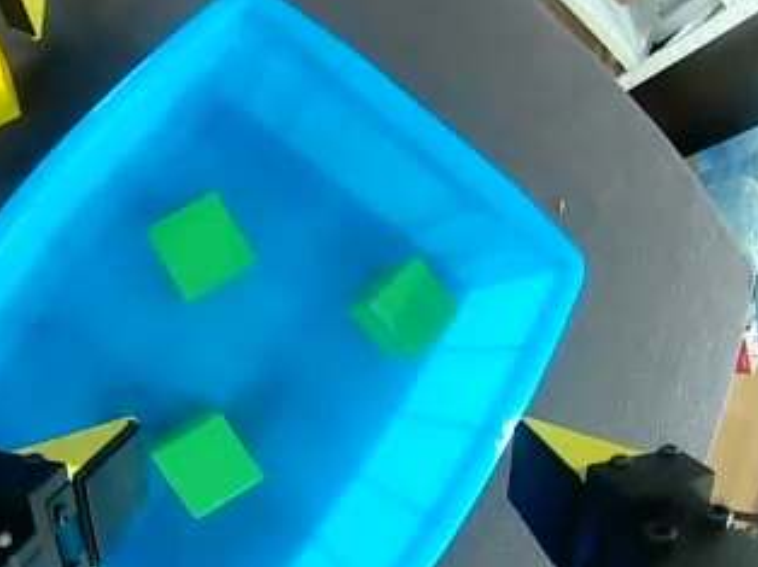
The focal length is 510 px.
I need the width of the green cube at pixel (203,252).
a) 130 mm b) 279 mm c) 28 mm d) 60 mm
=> c
